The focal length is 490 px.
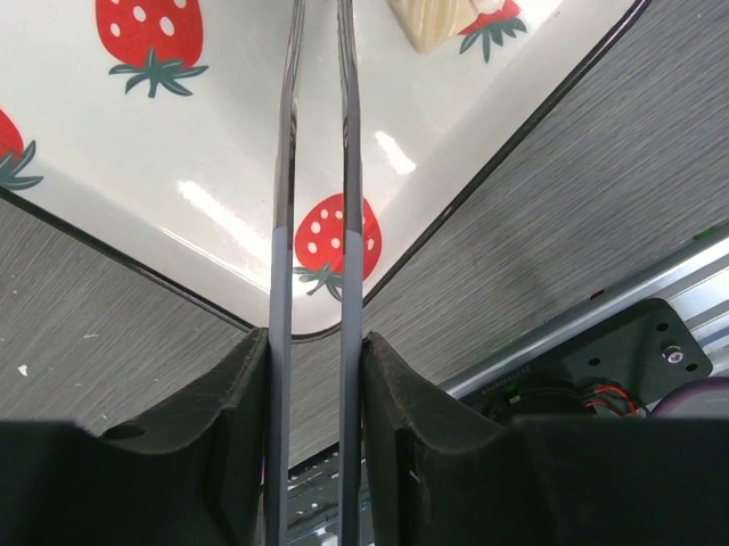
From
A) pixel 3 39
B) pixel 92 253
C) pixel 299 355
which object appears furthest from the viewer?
pixel 299 355

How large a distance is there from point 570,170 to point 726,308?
135 mm

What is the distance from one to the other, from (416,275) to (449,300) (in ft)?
0.09

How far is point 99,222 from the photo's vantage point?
0.24 metres

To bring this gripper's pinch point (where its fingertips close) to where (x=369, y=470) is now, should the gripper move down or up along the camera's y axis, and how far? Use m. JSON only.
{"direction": "down", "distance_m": 0.024}

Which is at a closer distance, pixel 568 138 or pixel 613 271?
pixel 568 138

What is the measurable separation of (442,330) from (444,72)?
148 mm

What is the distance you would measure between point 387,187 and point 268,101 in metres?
0.07

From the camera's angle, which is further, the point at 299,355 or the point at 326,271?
the point at 299,355

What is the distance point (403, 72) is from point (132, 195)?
147 mm

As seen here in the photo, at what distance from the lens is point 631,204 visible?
10.17 inches

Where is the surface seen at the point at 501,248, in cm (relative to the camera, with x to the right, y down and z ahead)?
(7.3, -1.3, 27.0)

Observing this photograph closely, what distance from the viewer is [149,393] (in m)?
0.33

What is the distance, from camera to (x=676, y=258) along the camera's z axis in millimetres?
276

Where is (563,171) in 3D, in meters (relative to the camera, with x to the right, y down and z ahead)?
(0.096, -0.049, 0.248)

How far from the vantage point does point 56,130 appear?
226 millimetres

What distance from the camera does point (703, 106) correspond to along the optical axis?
233 mm

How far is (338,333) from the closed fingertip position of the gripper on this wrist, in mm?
153

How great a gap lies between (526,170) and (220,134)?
0.15m

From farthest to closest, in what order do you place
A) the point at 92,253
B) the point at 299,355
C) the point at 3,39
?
the point at 299,355
the point at 92,253
the point at 3,39

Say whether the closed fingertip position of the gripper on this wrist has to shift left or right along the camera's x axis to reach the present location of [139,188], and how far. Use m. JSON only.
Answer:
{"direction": "left", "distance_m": 0.099}

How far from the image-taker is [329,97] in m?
0.22

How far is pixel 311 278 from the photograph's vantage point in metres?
0.27

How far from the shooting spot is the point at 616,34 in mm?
202

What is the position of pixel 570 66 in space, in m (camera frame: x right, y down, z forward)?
(0.086, -0.087, 0.215)

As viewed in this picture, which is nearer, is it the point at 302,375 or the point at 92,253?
the point at 92,253

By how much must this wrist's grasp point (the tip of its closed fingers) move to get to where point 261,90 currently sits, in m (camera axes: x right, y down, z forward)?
(-0.031, -0.102, 0.072)
